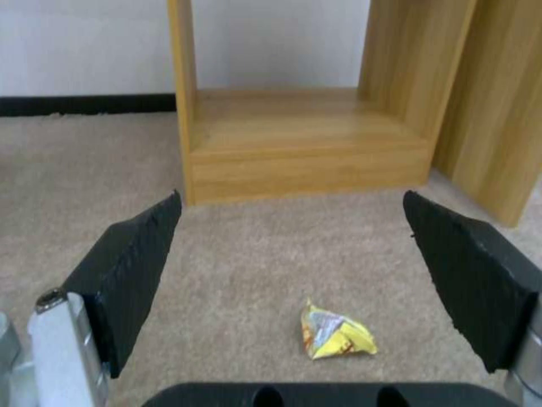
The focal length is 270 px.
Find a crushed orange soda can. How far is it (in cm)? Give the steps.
Location: (332, 334)
Edge pixels: (302, 330), (362, 325)
Span in pixels = sqrt((362 - 302)^2 + (330 - 325)^2) = 60 px
True span: about 7.9 cm
Depth = focal length * true span / span in pixels = 270 * 7.9 / 60 = 35.5 cm
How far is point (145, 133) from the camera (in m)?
0.85
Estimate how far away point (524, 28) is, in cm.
52.5
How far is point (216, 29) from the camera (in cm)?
94.1
